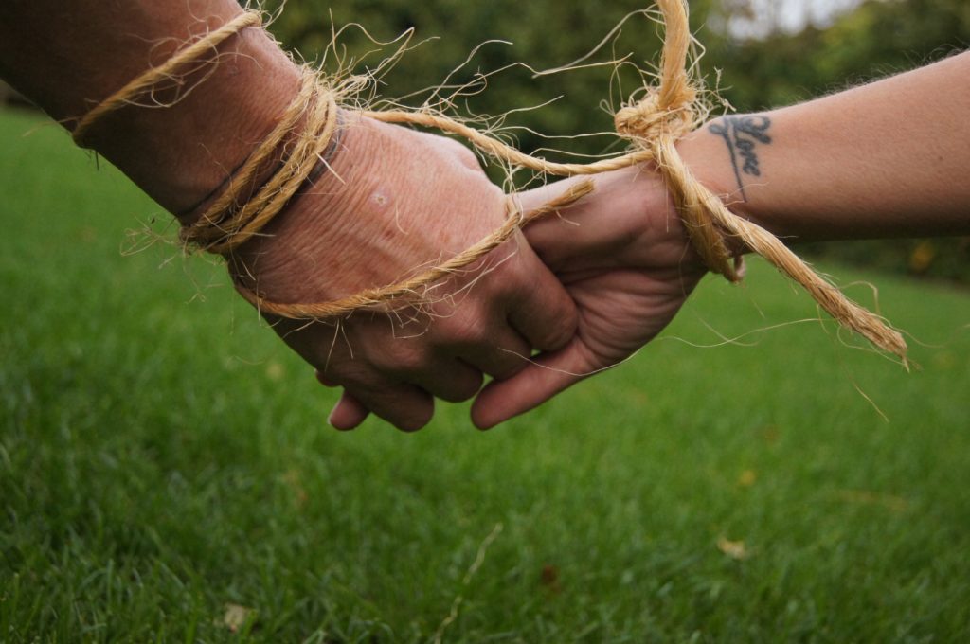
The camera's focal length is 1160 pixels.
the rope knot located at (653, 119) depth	0.46 meters
